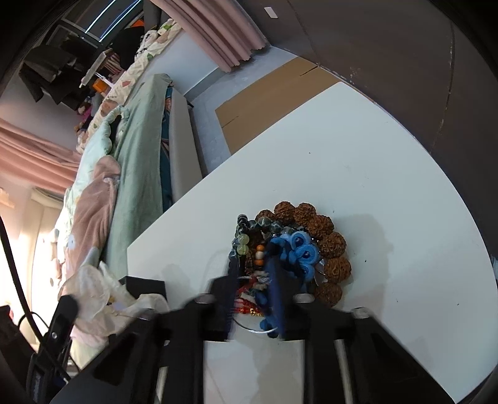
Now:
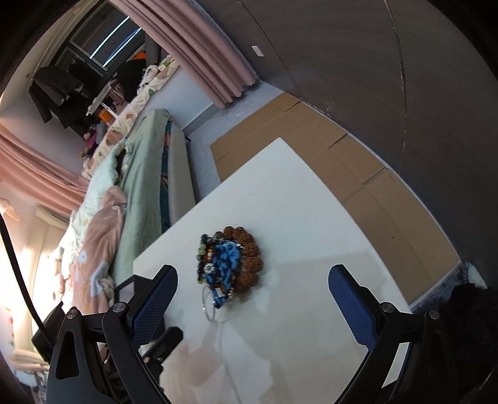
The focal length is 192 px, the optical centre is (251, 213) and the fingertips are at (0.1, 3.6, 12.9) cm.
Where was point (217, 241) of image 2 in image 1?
[268, 227]
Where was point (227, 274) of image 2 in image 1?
[300, 292]
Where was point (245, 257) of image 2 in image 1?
[328, 259]
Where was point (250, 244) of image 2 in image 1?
[335, 236]
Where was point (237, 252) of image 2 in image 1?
[313, 252]
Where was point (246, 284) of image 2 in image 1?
[330, 309]
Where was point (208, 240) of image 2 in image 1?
[251, 227]
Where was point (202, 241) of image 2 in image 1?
[241, 228]
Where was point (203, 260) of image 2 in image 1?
[245, 265]
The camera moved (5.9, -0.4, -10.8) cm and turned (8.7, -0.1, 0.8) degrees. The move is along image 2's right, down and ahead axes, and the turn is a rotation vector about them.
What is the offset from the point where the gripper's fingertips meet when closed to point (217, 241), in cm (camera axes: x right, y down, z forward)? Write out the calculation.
In image 1: (268, 227)
Lens distortion: small
Corrected for the turn = (268, 227) rotated by (-8.7, 0.1, -0.8) degrees = (269, 257)
Disparity in x = 269 - 217 = 52 px
Pixels from centre = 269 - 251 = 18 px
Depth = (focal length * move right - pixels from centre * move ahead) / disparity = (192 * 5.9 - 18 * (-10.8)) / 52 = (1132.8 - (-194.4)) / 52 = 1327.2 / 52 = 25.5 cm
Right of the camera = (x - centre x) * depth / focal length = (217 - 251) * 25.5 / 192 = -4.5 cm
Down from the camera = (y - centre y) * depth / focal length = (241 - 213) * 25.5 / 192 = 3.7 cm
From the fingertips = (right, down, depth) - fingertips = (-4.5, 3.7, 25.5) - (0.1, 3.6, 12.9) = (-4.6, 0.1, 12.6) cm
If I closed now, would that point be between the fingertips? no
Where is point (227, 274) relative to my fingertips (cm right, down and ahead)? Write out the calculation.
In image 1: (300, 292)
Lens distortion: small
Corrected for the turn = (300, 292) rotated by (-8.7, 0.1, -0.8) degrees = (306, 328)
Disparity in x = 306 - 227 = 79 px
Pixels from centre = 306 - 251 = 55 px
Depth = (focal length * move right - pixels from centre * move ahead) / disparity = (192 * 5.9 - 55 * (-10.8)) / 79 = (1132.8 - (-594)) / 79 = 1726.8 / 79 = 21.9 cm
Right of the camera ~ -2.8 cm
Down from the camera ~ 7.1 cm
From the fingertips = (right, down, depth) - fingertips = (-2.8, 7.1, 21.9) - (0.1, 3.6, 12.9) = (-2.9, 3.5, 9.0) cm
If I closed now, would that point be between the fingertips? no
